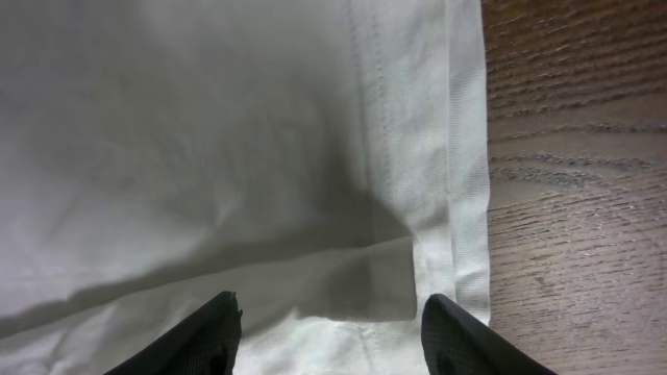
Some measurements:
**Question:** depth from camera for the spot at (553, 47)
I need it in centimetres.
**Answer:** About 9.0 cm.

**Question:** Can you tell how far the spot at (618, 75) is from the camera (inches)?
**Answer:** About 3.5 in.

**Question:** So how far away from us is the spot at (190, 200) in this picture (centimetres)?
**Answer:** About 12.0 cm.

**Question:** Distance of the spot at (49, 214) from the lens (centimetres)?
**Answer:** About 13.0 cm.

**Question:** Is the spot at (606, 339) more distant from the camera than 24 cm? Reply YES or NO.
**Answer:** NO.

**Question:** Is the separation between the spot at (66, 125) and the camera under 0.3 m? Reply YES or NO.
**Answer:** YES.

